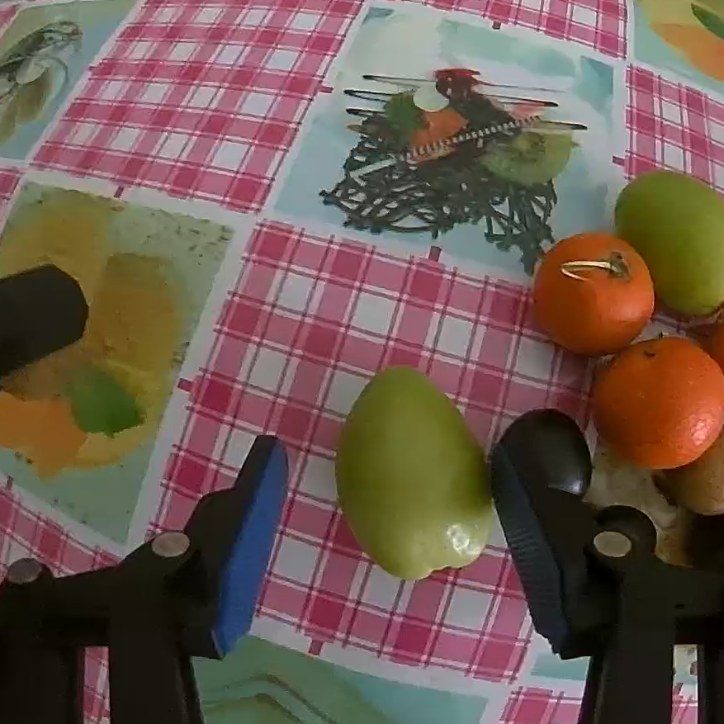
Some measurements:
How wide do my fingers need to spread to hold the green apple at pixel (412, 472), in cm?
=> I'd put it at 3.7 centimeters.
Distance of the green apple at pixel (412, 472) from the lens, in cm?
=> Estimated at 11.2 centimeters.
